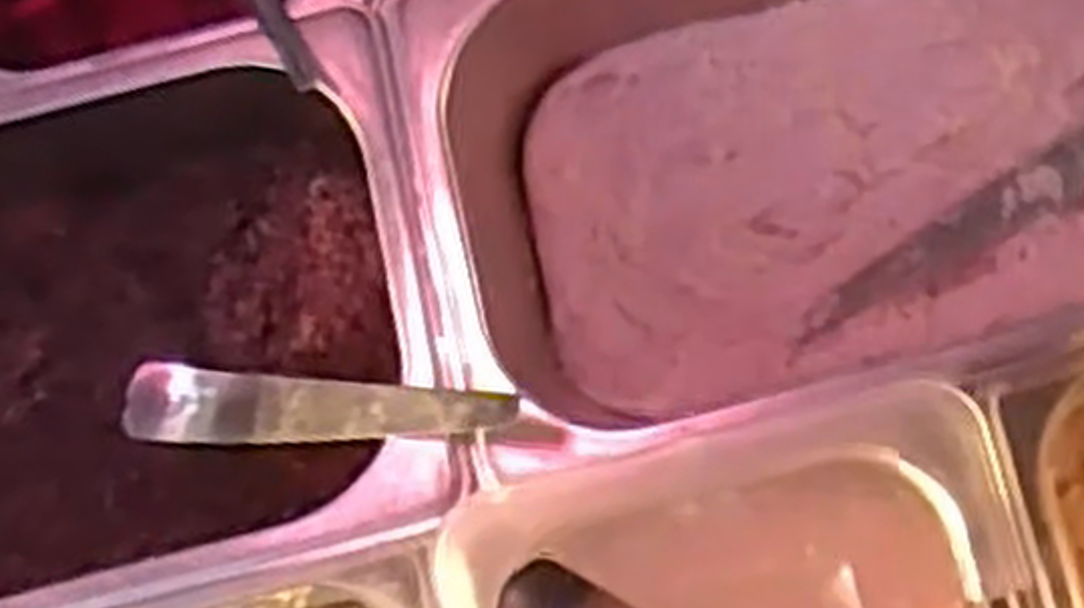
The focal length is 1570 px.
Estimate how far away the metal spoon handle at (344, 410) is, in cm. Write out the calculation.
Opposite edges: (125, 390), (508, 424)
Real span ≈ 13.1 cm
Apparent span = √((508 − 125)² + (424 − 390)²) = 385 px
Distance from the camera = focal length × real span / apparent span = 1570 × 13.1 / 385 = 53.4 cm
